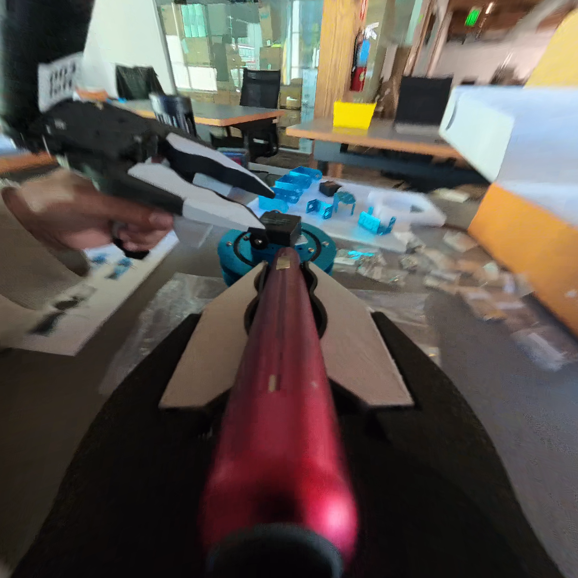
Of point (342,310) and point (267,191), the more remote from the camera is point (267,191).
Between point (487,150) and point (264,554), the one that lies farther from the camera is point (487,150).
Of point (61,244) and point (449,242), the one farther from the camera is point (449,242).
